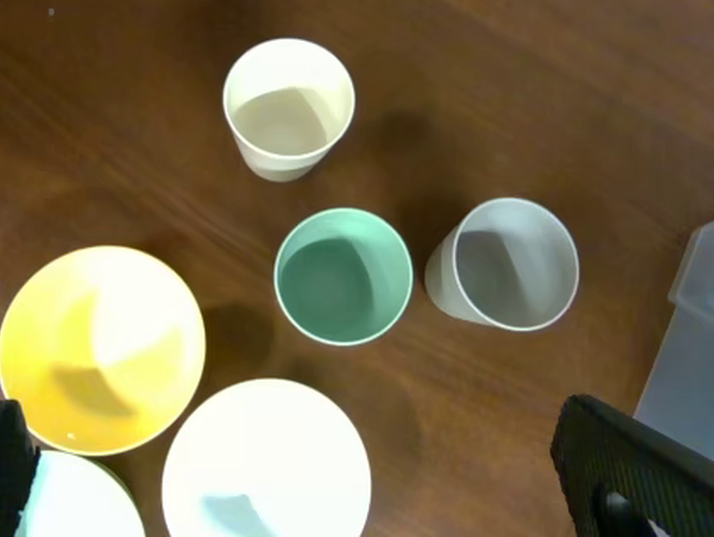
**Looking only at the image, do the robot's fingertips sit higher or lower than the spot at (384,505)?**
higher

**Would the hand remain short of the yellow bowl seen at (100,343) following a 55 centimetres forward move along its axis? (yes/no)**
no

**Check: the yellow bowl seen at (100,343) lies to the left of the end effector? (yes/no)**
yes

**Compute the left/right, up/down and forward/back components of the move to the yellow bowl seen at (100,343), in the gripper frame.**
left by 13.2 centimetres, then down by 15.4 centimetres, then forward by 22.5 centimetres

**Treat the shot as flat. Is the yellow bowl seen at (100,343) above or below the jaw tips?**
above

